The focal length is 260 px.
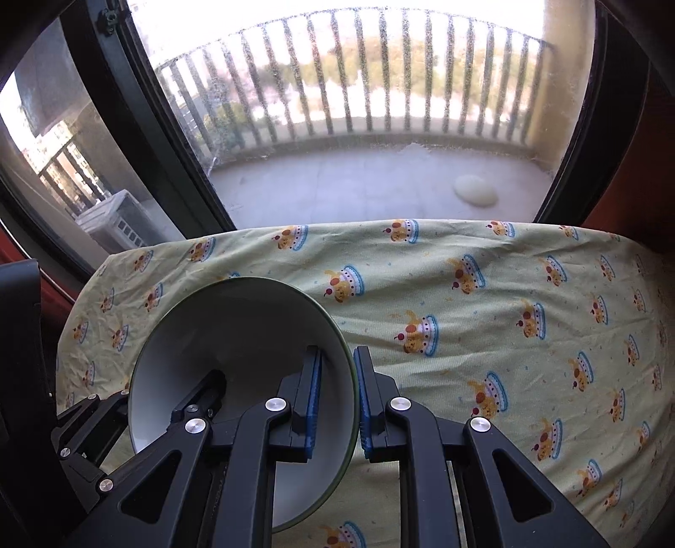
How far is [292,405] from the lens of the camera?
0.080 metres

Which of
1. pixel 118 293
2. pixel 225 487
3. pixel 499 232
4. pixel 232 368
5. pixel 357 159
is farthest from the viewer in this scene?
pixel 357 159

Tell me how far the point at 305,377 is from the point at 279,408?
0.020 meters

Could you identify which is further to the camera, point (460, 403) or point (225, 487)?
point (460, 403)

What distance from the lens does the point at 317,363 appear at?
10.4 cm

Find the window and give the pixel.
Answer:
(358, 127)

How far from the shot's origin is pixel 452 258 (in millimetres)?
231

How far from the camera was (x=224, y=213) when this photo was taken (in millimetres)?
519

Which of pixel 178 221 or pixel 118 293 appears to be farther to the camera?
pixel 178 221

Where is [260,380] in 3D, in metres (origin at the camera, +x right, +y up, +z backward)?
(-0.042, -0.051, -0.134)

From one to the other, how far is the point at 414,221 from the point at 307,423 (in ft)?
0.787

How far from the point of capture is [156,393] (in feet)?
0.376

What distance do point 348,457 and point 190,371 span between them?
0.106 m

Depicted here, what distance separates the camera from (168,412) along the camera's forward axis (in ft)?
0.379

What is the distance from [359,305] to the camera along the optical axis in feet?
0.734

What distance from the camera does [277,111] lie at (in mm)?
333

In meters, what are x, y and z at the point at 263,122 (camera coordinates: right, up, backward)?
(-0.117, 0.272, -0.350)

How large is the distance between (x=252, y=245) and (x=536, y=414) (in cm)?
32.3
